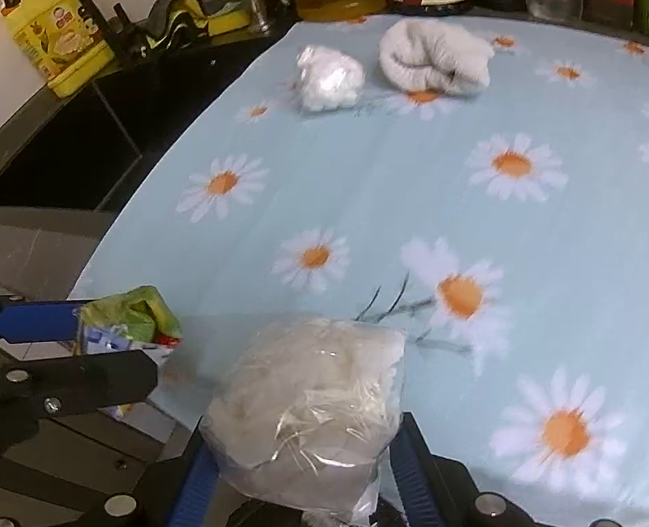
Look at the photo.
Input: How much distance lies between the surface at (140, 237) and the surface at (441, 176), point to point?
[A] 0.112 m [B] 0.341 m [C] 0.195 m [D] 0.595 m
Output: C
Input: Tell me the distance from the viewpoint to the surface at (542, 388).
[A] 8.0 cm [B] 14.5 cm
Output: B
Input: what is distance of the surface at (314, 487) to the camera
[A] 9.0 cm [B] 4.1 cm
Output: A
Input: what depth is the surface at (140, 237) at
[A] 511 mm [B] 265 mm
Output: B
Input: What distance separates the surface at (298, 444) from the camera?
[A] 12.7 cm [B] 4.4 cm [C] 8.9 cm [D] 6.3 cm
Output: C
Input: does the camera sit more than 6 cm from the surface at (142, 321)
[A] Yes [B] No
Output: A
